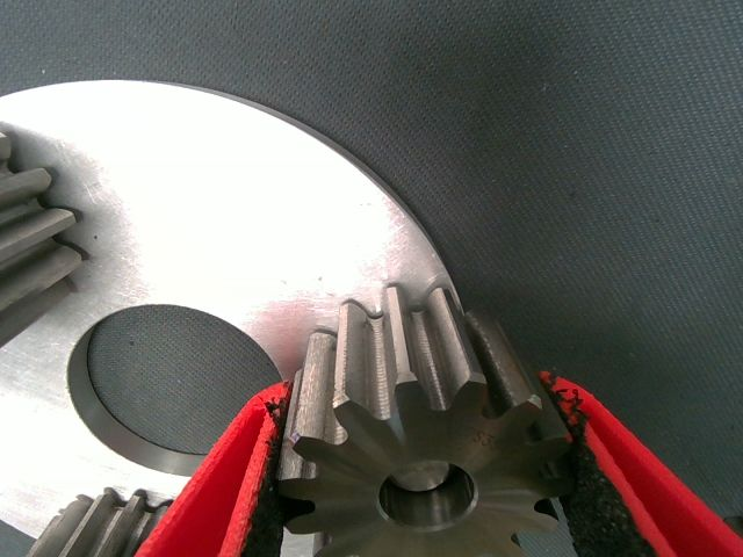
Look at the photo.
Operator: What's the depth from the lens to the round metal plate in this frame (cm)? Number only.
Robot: 8.5
